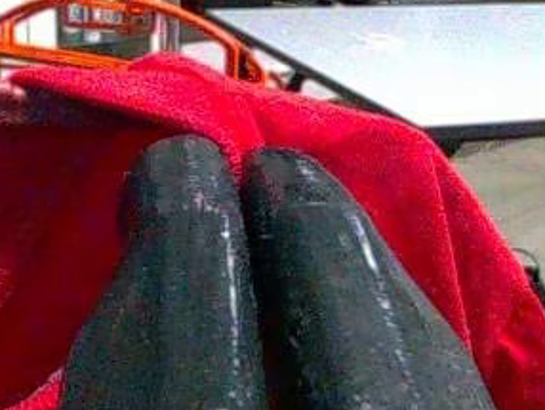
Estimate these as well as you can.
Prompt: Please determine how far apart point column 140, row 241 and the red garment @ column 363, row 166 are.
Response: 59 mm

